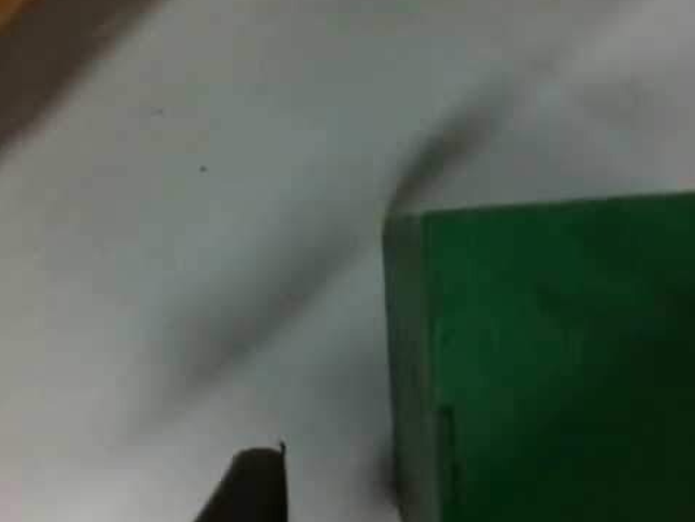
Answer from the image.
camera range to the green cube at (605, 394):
9.8 cm
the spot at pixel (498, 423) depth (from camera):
9.8 cm
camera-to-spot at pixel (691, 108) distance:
15.2 cm
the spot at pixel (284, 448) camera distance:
14.5 cm
